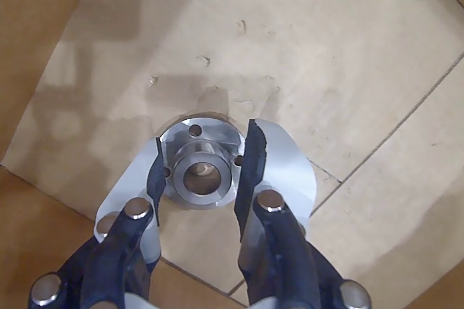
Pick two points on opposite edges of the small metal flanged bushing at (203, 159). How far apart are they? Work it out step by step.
Actual size ≈ 4.7 cm
Endpoints: (200, 116), (207, 208)
Size in the image = √((207 − 200)² + (208 − 116)²) = 92 px
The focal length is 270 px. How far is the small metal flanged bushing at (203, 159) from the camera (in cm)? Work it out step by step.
Depth = focal length × actual size / size in the image = 270 × 4.7 / 92 = 13.8 cm
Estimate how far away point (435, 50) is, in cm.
13.0
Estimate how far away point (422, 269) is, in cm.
17.4
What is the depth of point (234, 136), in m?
0.14
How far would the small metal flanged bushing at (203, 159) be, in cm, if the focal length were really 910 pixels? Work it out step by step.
Depth = focal length × actual size / size in the image = 910 × 4.7 / 92 = 46.5 cm
